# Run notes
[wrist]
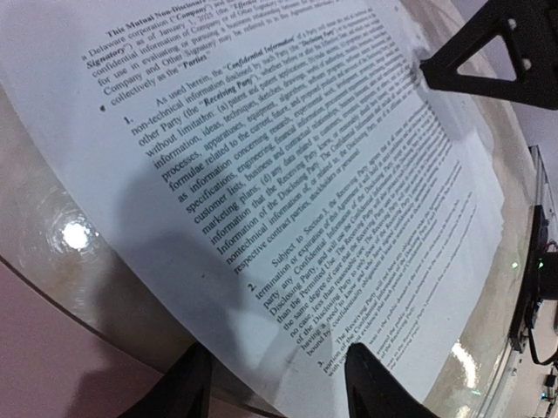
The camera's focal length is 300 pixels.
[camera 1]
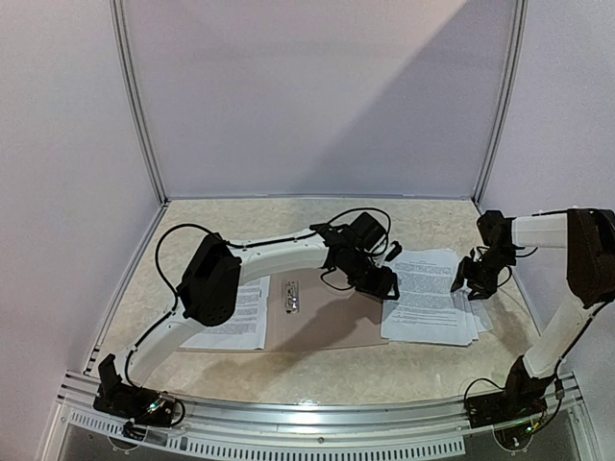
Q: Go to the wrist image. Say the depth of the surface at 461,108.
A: That's 20.1 cm.
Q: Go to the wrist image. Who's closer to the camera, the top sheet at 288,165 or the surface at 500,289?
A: That would be the top sheet at 288,165.
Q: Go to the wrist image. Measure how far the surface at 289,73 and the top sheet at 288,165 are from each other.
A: Straight line: 4.2 cm.
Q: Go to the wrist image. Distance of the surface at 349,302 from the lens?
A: Somewhere near 12.4 cm.
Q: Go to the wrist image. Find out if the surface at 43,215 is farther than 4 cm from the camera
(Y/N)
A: Y
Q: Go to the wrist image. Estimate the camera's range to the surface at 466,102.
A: Maybe 20.9 cm.
